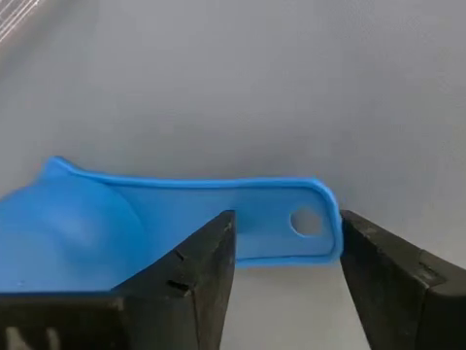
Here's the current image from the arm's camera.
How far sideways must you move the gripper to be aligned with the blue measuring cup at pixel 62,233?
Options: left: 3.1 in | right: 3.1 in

left: 3.1 in

